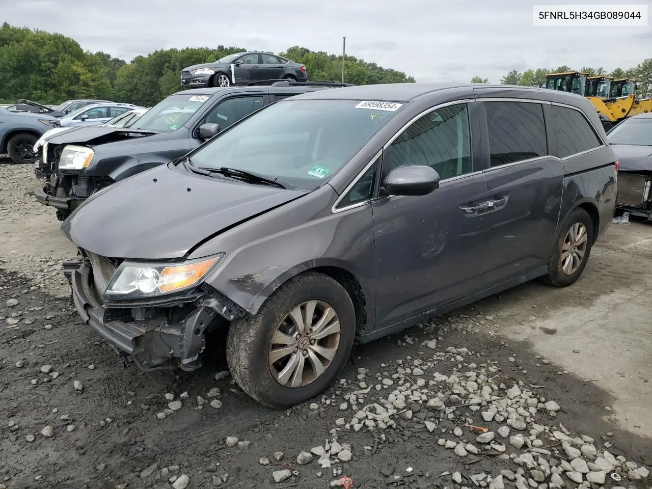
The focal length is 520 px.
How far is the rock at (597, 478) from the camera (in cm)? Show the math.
Edge pixels: (585, 476), (606, 476)
Real span ≈ 9.6 cm
Apparent span = 606 - 585 = 21 px
Depth = focal length * real span / apparent span = 520 * 9.6 / 21 = 237.7 cm
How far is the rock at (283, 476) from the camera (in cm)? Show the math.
Edge pixels: (272, 477), (292, 473)
Real span ≈ 9.2 cm
Apparent span = sqrt((292 - 272)^2 + (477 - 473)^2) = 20 px
Depth = focal length * real span / apparent span = 520 * 9.2 / 20 = 239.2 cm
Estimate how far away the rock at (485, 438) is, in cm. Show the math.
Edge pixels: (476, 440), (494, 434)
Real span ≈ 10.0 cm
Apparent span = sqrt((494 - 476)^2 + (440 - 434)^2) = 19 px
Depth = focal length * real span / apparent span = 520 * 10.0 / 19 = 273.7 cm
